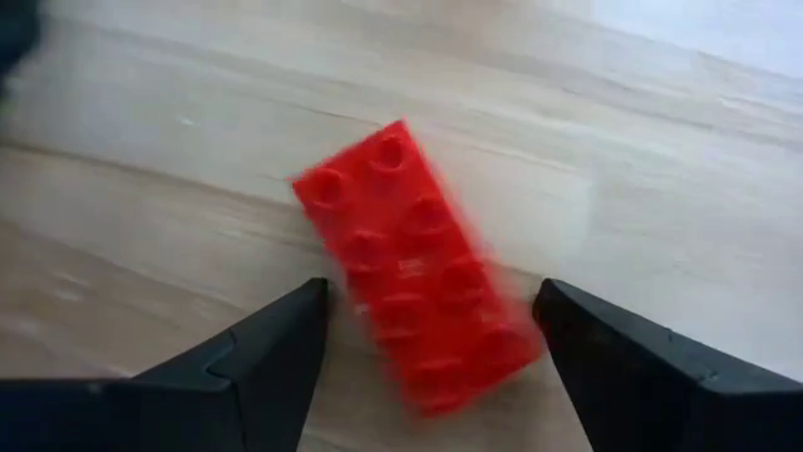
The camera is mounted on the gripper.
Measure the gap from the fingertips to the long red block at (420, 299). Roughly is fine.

2 cm.

